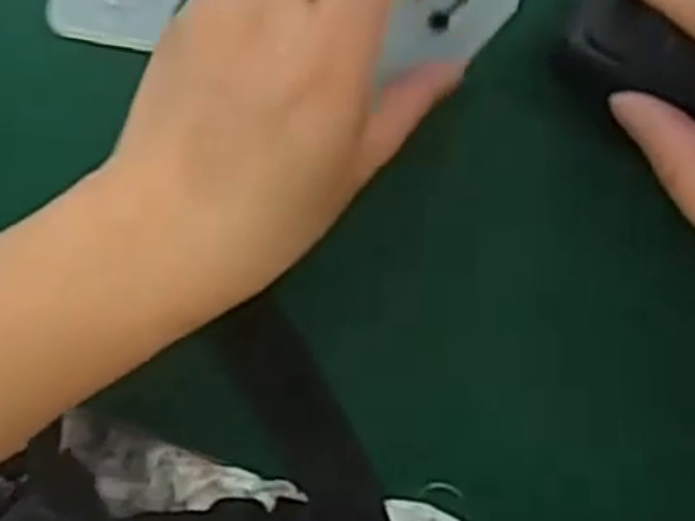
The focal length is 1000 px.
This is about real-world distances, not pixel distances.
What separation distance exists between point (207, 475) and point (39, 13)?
0.559 ft

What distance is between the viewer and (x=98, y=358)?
0.271 meters

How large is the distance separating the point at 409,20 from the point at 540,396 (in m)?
0.145

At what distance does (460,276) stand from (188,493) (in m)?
0.127

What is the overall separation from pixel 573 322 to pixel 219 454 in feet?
0.440

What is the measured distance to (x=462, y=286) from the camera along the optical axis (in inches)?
15.22

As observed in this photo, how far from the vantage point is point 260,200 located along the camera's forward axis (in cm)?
26.8

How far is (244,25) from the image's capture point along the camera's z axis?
10.61 inches

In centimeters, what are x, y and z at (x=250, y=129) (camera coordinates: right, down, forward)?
(-2.6, -3.5, 26.4)

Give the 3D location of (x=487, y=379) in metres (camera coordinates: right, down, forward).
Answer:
(0.051, 0.043, 0.384)

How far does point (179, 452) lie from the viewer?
36.1cm

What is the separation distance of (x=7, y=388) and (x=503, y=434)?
187mm

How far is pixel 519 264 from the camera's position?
1.243 ft

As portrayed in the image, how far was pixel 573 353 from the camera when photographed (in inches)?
14.63

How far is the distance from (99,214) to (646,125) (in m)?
0.154

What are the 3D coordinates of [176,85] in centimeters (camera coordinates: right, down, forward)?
(-4.7, -4.9, 27.2)

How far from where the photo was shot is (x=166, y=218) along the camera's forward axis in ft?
0.865

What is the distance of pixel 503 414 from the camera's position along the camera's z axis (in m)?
0.381
